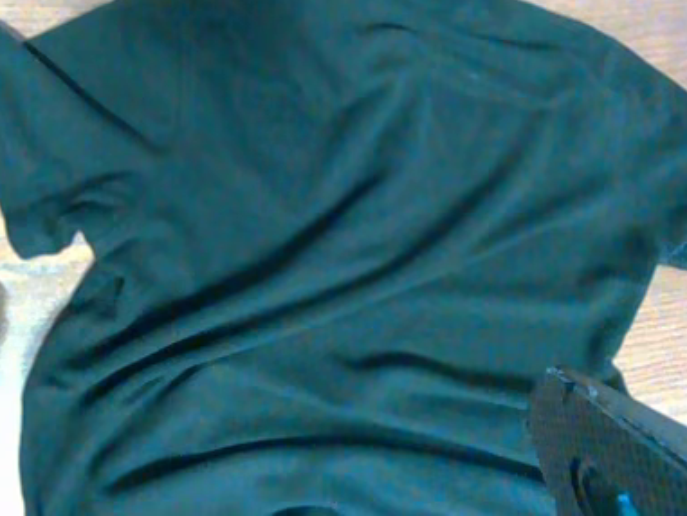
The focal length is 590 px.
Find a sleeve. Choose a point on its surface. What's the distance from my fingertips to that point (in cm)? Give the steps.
Where the fingertips would meet: at (255, 399), depth ~ 9.5 cm
Sleeve: at (71, 92), depth ~ 37.9 cm
Ahead = object depth - fingertip depth = 37.9 - 9.5 = 28.4 cm
Right of the fingertips ~ -12.2 cm
Down from the fingertips ~ -9.8 cm
Distance = sqrt(ahead**2 + right**2 + down**2) = sqrt(28.4**2 + (-12.2)**2 + (-9.8)**2) = 32.4 cm
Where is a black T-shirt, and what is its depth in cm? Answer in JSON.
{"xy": [384, 179], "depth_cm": 41.4}
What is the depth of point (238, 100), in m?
0.401
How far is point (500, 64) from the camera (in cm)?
45.1
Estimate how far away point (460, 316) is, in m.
0.411
